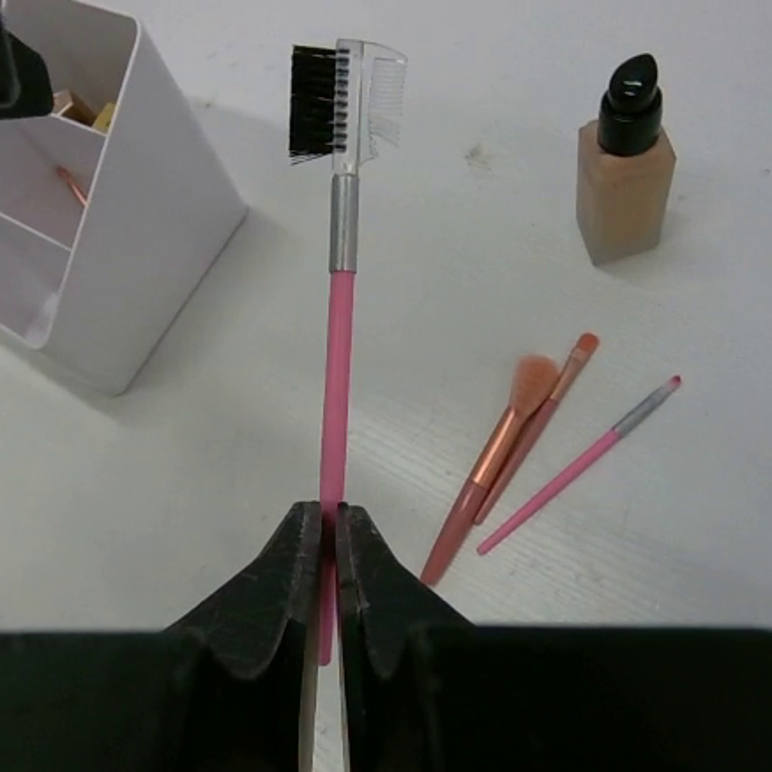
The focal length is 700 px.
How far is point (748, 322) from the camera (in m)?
0.308
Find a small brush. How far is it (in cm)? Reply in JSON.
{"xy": [578, 357], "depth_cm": 32.3}
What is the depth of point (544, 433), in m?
0.318
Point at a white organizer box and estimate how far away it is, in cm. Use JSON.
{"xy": [89, 283], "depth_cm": 33.7}
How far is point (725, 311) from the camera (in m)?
0.312
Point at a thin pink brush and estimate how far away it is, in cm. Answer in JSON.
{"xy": [649, 405], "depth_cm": 30.7}
